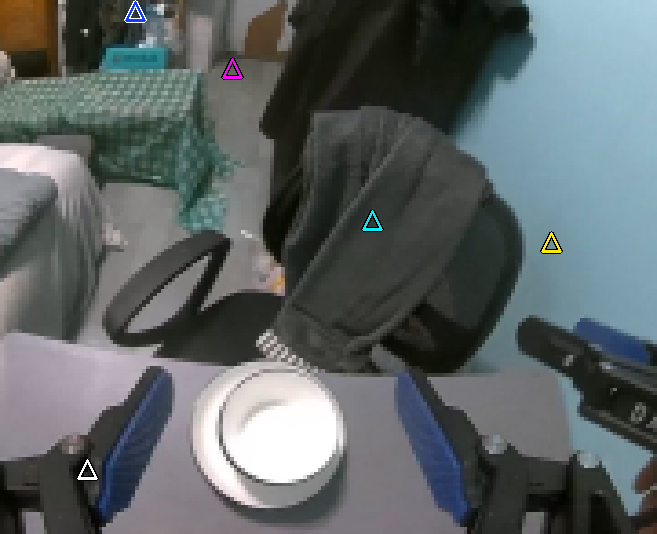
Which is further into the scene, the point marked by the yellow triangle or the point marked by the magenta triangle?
point marked by the magenta triangle

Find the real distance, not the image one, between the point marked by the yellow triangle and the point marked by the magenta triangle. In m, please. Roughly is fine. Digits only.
2.45

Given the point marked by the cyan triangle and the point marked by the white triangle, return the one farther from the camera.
point marked by the cyan triangle

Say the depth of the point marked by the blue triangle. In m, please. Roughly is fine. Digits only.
1.24

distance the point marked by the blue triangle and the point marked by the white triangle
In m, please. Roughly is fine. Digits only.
1.97

